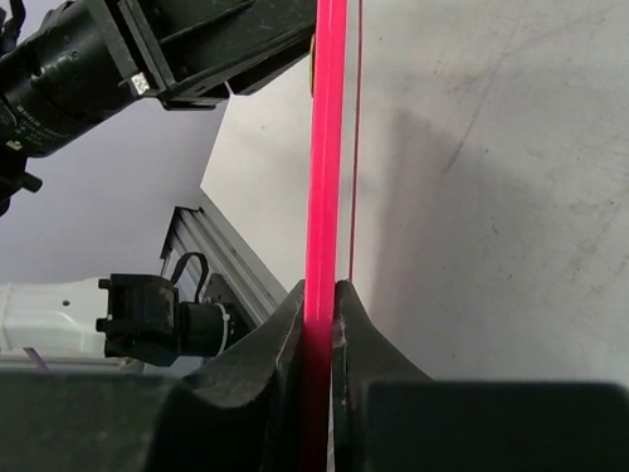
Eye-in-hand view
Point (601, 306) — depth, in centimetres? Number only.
24.5
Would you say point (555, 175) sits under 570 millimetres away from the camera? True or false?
true
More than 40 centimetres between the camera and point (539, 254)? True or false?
false
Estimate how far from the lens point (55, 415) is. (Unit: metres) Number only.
0.034
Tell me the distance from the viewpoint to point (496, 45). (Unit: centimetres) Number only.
33.8
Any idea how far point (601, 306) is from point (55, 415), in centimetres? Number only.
27.0
